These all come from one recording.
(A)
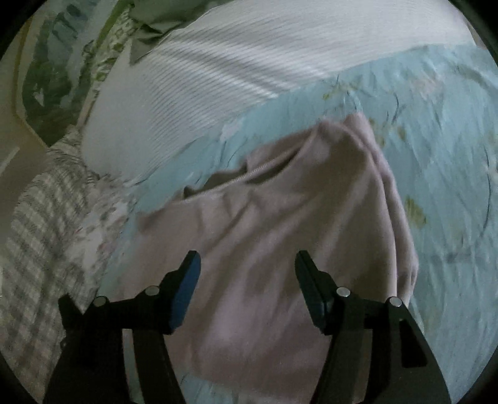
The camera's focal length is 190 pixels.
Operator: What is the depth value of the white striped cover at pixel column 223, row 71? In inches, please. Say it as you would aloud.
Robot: Thirteen inches.
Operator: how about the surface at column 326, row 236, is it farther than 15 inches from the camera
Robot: No.
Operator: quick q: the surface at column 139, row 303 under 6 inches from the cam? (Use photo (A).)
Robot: Yes.
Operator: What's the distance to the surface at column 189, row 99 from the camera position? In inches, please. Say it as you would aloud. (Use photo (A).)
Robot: Fifteen inches.
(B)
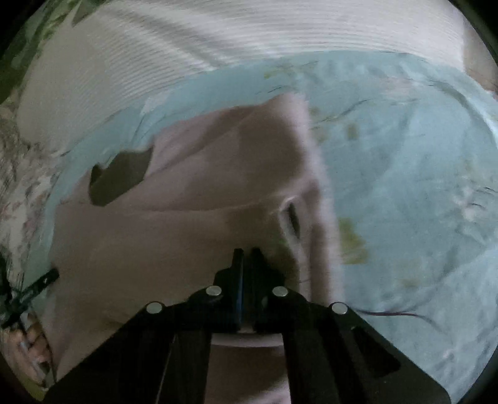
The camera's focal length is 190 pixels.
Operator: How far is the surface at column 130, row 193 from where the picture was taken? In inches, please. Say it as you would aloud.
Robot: Eight inches.
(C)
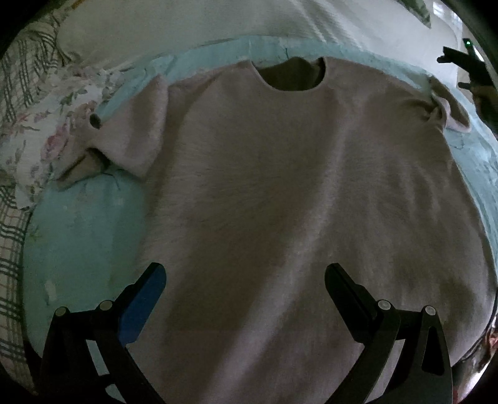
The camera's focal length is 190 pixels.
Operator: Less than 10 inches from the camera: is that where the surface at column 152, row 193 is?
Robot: Yes.
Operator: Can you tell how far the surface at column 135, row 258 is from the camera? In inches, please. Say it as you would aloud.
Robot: Seven inches.
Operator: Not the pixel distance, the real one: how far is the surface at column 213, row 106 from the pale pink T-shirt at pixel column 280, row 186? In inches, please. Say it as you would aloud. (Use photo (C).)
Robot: Six inches.
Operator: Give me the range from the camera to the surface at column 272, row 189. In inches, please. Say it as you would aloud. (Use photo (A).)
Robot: Nine inches.
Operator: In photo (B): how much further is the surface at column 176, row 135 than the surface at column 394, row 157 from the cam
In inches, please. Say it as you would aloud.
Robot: Four inches.
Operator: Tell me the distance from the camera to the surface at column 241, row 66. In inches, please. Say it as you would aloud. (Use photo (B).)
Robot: Ten inches.
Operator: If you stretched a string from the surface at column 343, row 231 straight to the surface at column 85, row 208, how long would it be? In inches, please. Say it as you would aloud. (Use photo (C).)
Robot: Thirteen inches.
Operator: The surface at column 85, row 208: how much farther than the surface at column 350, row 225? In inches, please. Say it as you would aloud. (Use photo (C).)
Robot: Two inches.
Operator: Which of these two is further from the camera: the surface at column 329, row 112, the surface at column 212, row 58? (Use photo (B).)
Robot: The surface at column 212, row 58.
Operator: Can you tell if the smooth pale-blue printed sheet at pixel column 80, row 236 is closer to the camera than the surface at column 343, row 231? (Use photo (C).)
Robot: No.
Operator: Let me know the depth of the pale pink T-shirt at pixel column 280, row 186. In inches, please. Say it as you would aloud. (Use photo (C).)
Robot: Seven inches.
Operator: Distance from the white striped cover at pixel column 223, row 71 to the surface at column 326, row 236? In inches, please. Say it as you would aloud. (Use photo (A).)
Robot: Fifteen inches.
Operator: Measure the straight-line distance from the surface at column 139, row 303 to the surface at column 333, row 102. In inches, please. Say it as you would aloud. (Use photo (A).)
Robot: Thirteen inches.
